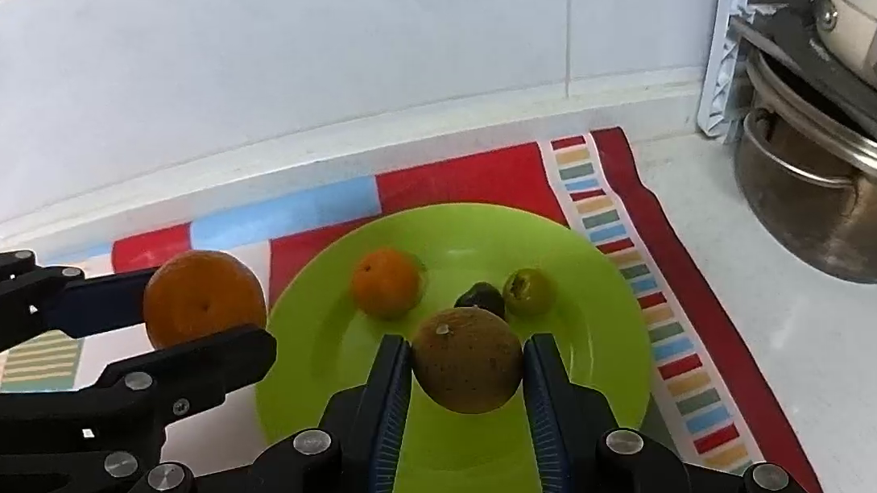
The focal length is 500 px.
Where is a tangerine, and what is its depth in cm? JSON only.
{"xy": [387, 282], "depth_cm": 27.8}
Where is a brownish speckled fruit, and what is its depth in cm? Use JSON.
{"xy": [468, 360], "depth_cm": 11.2}
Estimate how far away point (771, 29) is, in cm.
28.7
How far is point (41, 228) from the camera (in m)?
0.337
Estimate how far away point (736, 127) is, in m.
0.385
